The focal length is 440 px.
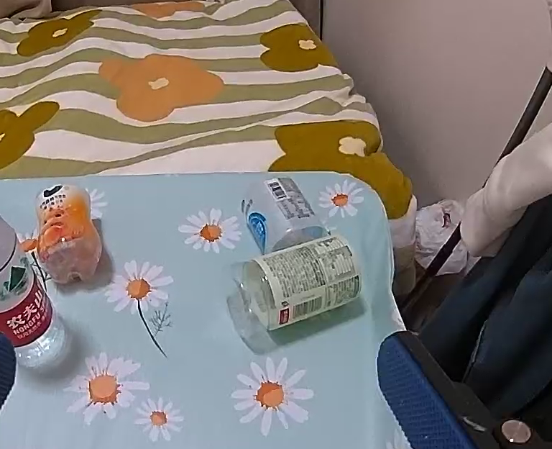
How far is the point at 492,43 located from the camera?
71.1 cm

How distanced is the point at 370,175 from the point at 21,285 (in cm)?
50.4

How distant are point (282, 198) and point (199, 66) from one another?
745mm

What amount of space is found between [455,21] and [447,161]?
11.86 inches

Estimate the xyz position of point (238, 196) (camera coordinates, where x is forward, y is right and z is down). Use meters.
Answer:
(0.491, -0.041, -0.032)

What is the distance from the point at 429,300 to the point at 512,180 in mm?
668

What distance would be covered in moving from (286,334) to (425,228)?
0.576 metres

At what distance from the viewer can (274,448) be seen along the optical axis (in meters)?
0.307

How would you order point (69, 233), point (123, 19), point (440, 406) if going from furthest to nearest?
point (123, 19) → point (69, 233) → point (440, 406)

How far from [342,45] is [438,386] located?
1.455 metres

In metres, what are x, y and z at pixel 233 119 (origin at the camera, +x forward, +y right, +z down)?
(0.879, -0.084, -0.212)

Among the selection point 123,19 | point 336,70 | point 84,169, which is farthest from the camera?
point 123,19

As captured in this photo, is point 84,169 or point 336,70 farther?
point 336,70

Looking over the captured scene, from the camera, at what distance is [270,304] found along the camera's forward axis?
1.131 feet

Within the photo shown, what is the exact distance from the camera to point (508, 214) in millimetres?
273

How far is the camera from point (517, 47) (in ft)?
2.136

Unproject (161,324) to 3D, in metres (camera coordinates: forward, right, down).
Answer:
(0.369, -0.098, 0.088)

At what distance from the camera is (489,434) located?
0.074 metres

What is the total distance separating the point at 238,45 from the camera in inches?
44.19

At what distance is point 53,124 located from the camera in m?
0.786

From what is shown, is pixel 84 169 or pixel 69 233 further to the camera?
pixel 84 169

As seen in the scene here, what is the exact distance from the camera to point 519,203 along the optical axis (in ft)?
0.849

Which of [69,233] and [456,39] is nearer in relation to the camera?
[69,233]
